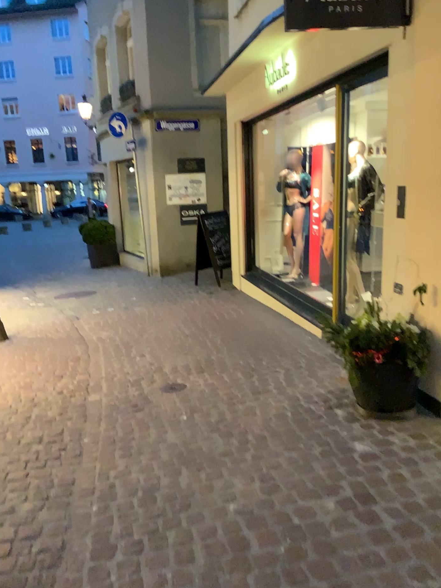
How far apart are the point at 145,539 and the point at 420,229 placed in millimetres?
2269

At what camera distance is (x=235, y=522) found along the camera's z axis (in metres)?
2.12

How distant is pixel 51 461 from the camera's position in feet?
9.06

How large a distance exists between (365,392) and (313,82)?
112 inches

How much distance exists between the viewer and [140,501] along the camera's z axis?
2334 millimetres

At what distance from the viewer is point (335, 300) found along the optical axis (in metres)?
4.64

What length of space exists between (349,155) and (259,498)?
9.90 ft

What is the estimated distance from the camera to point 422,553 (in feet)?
6.15

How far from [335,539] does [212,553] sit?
48cm

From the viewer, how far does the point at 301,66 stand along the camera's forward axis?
446cm

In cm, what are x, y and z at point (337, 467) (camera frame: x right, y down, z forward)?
(58, 86, 249)

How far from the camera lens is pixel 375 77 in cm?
357

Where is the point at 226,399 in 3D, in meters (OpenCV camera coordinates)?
(0.04, 0.73, 3.48)

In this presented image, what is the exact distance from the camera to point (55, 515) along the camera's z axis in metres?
2.25

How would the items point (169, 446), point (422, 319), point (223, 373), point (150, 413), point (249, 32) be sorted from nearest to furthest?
1. point (169, 446)
2. point (422, 319)
3. point (150, 413)
4. point (223, 373)
5. point (249, 32)

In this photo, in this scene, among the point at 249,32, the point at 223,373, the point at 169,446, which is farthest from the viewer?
the point at 249,32

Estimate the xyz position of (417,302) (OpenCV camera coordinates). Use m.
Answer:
(1.24, 0.05, 3.15)

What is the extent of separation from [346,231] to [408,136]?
144 cm

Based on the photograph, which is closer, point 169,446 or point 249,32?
point 169,446

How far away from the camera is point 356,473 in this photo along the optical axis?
2435 millimetres

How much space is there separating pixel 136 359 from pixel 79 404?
105 cm

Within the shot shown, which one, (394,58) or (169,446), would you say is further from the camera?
(394,58)
